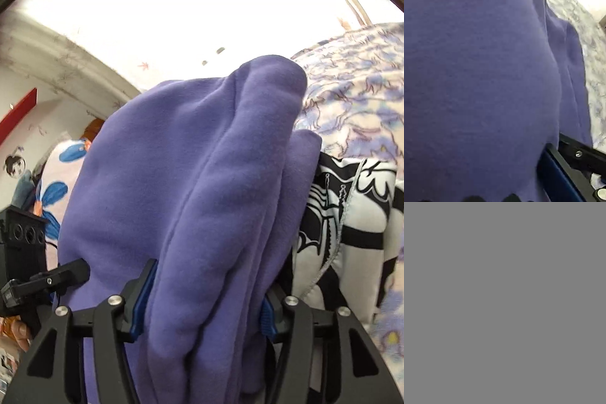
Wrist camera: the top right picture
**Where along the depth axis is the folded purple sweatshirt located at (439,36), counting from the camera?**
7.2cm

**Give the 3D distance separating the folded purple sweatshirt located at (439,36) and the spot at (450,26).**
0.6cm

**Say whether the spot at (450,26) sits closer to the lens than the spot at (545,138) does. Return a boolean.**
true

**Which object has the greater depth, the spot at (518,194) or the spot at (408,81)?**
the spot at (518,194)

